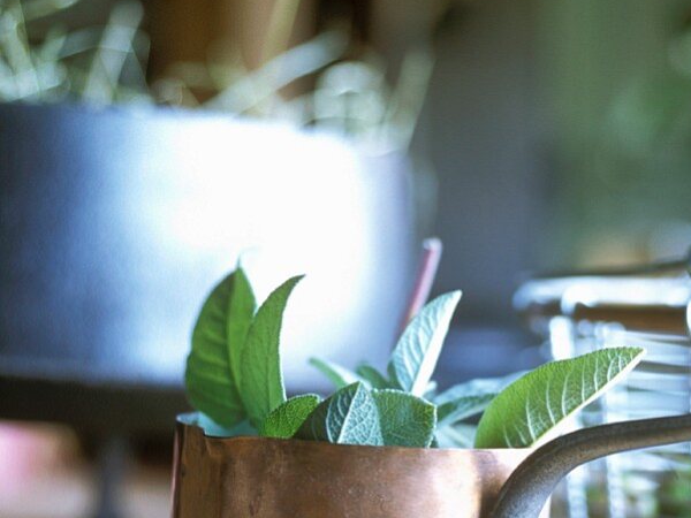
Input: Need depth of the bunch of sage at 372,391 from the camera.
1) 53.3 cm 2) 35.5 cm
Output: 1) 53.3 cm
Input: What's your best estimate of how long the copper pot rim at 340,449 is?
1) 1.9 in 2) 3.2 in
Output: 2) 3.2 in
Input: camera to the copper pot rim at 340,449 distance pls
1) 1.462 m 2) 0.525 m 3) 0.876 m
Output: 2) 0.525 m
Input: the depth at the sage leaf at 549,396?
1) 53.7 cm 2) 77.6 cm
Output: 1) 53.7 cm
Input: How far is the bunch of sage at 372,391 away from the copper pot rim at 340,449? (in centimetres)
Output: 1.7 cm.
